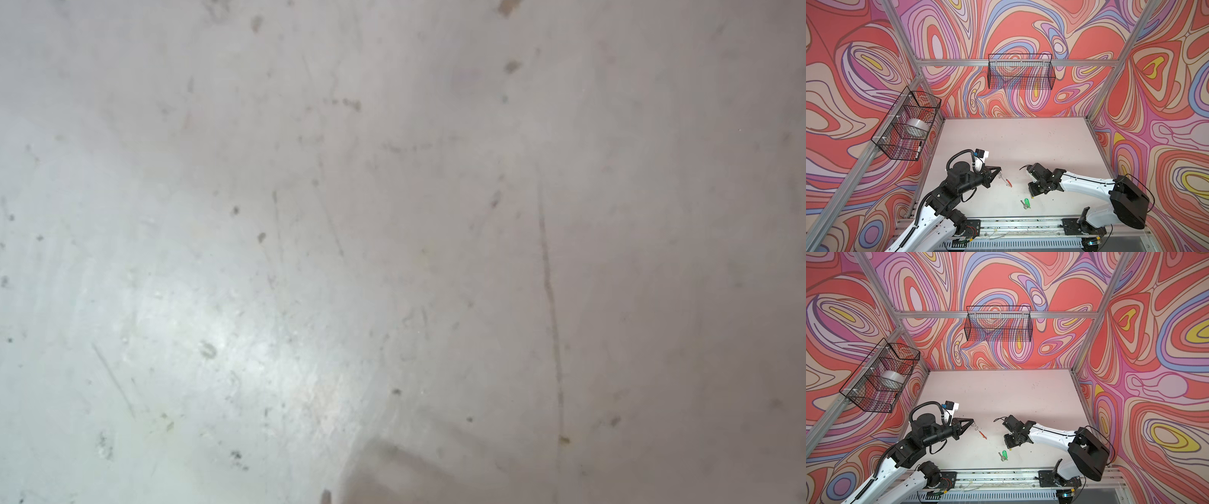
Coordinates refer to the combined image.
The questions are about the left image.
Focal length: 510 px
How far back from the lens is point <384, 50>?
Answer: 103 millimetres
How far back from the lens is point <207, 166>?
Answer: 109 millimetres
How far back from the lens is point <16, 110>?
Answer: 113 millimetres
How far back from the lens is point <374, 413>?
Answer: 109 millimetres
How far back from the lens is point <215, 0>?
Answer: 106 millimetres
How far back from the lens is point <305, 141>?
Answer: 106 millimetres
